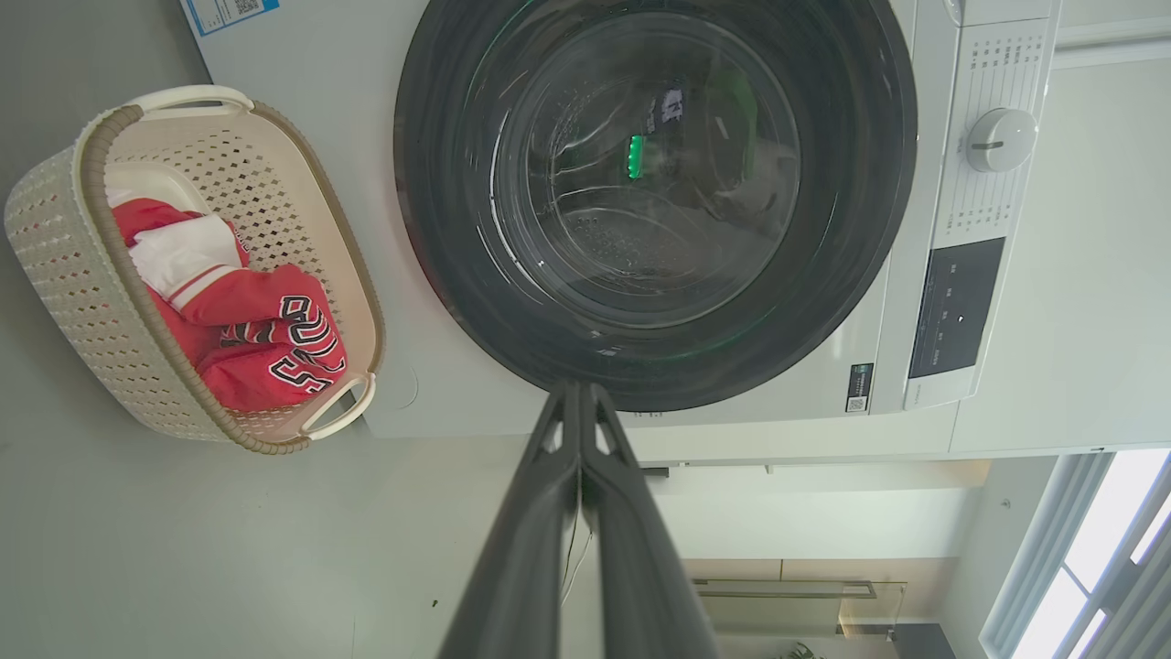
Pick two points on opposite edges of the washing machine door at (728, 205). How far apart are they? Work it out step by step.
Real size ≈ 45.1 cm
Edges: (402, 205), (904, 205)
Size in pixels = 904 − 402 = 502 px
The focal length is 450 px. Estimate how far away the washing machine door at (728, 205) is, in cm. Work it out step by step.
Distance from the camera = focal length × real size / size in pixels = 450 × 45.1 / 502 = 40.4 cm
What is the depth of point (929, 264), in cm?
45.8
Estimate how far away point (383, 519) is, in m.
0.628
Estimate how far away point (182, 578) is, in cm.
36.1
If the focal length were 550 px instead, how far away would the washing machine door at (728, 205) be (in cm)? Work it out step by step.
Distance from the camera = focal length × real size / size in pixels = 550 × 45.1 / 502 = 49.4 cm
